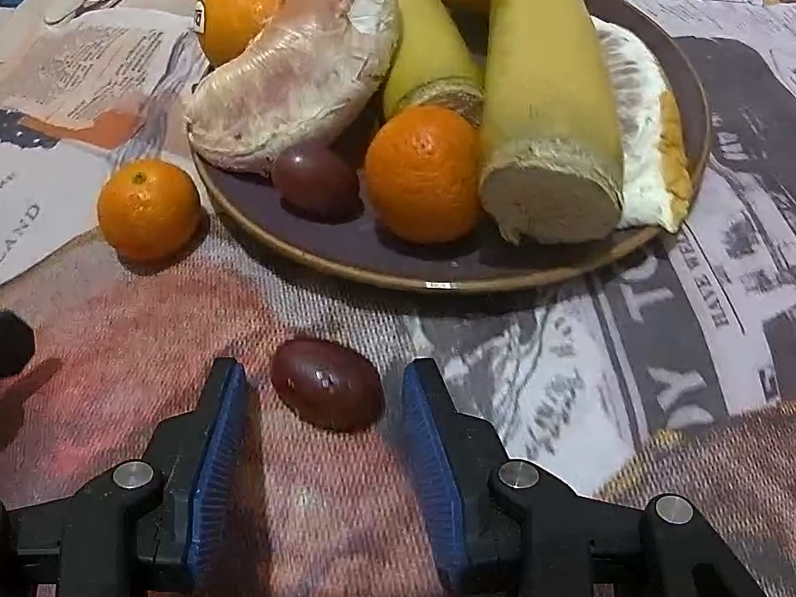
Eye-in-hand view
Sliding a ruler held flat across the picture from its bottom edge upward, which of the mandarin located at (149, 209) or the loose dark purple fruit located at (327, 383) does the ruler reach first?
the loose dark purple fruit
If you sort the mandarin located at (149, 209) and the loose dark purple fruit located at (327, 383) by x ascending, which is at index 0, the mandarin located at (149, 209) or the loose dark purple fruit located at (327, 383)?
the mandarin
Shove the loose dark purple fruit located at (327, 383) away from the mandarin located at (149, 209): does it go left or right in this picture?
right
